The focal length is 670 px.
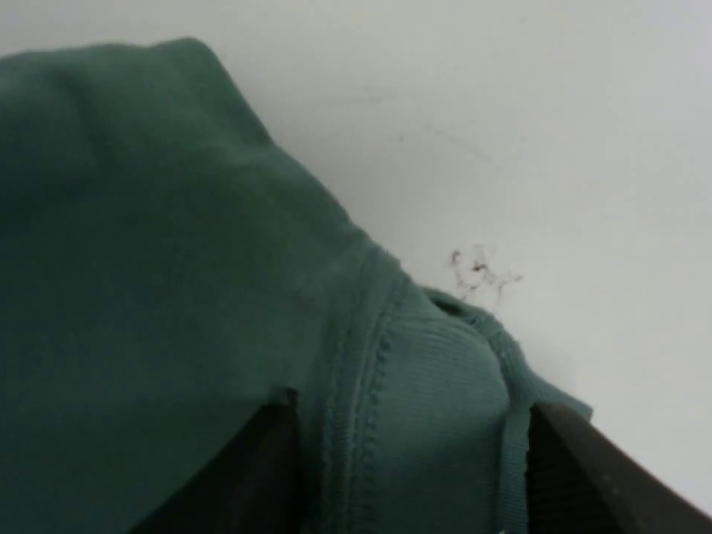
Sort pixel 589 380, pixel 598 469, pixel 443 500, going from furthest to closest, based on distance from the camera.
pixel 589 380, pixel 443 500, pixel 598 469

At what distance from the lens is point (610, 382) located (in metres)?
0.141

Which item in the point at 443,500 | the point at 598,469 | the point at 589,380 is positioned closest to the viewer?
the point at 598,469

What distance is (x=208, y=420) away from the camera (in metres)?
0.132

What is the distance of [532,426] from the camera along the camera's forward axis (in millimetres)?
110

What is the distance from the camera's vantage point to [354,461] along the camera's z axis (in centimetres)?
11.2

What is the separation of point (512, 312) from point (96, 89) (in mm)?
93

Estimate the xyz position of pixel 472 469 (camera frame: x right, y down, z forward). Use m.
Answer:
(0.020, 0.035, 0.114)

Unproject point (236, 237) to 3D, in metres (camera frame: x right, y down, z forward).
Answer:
(-0.023, -0.006, 0.132)

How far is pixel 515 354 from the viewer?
134 millimetres

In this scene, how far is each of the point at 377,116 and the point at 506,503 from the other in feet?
0.250

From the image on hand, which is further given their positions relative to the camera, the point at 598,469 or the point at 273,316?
the point at 273,316

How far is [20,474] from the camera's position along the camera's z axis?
137mm

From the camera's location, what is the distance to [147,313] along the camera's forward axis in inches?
5.29

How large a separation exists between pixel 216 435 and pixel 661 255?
9.5 cm

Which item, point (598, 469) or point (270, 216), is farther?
point (270, 216)

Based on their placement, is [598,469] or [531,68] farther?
[531,68]

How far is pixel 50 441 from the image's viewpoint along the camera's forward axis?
0.446 feet

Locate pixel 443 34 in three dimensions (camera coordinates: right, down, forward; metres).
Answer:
(0.017, -0.044, 0.128)

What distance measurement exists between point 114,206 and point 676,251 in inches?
4.37

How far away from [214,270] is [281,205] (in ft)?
0.059

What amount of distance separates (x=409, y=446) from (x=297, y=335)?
0.100 feet

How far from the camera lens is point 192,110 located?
0.134 metres
